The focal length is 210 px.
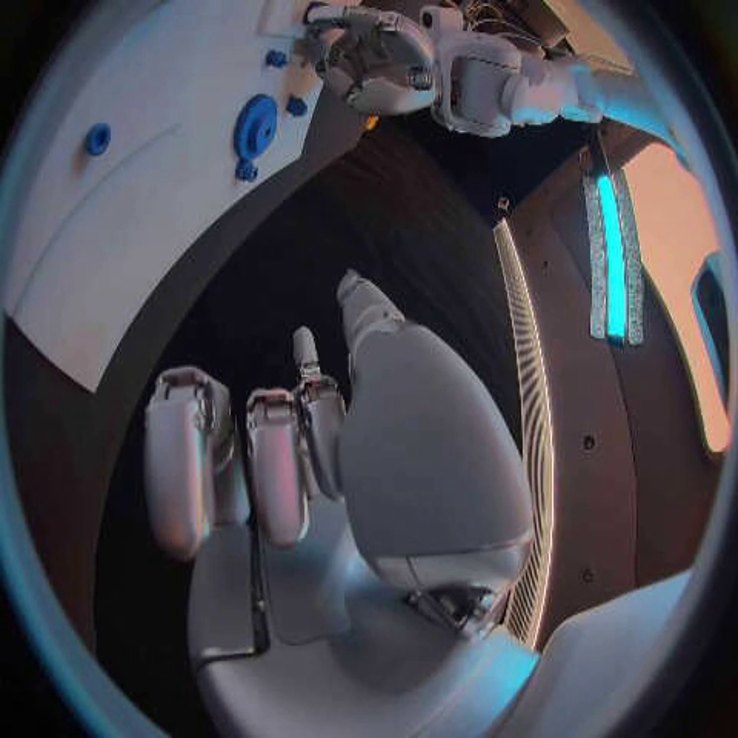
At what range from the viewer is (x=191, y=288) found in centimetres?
20.6

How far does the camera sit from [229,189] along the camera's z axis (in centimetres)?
17.5

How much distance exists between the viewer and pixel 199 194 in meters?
0.134

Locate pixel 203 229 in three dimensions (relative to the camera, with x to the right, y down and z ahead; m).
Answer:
(-0.174, -0.122, 0.169)

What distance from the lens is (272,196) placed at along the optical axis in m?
0.298

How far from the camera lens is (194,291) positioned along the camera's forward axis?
217 millimetres

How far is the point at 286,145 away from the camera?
0.225 m

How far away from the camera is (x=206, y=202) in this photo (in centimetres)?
15.1

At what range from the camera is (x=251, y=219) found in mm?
274

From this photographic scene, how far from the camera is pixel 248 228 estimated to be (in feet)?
0.928
